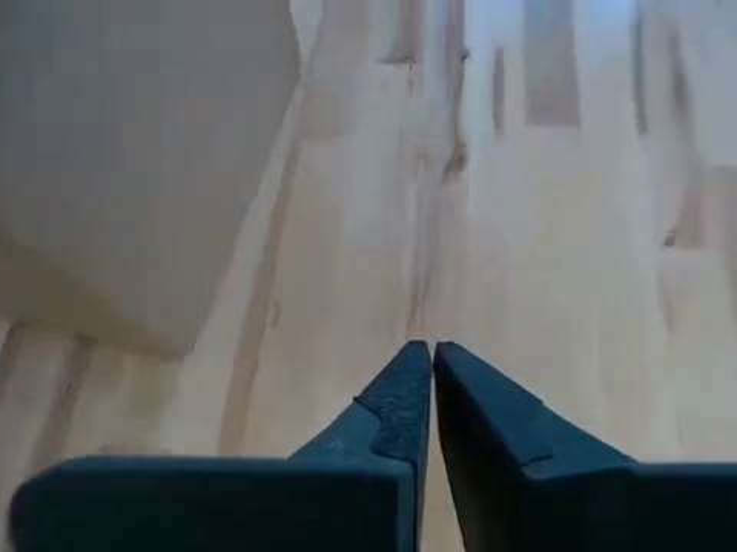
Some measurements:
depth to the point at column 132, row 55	221 millimeters
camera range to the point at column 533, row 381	309 millimeters
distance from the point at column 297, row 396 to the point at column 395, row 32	327 millimeters
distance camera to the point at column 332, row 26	449 millimeters
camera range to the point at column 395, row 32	443 millimeters
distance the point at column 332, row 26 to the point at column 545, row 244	275 millimeters
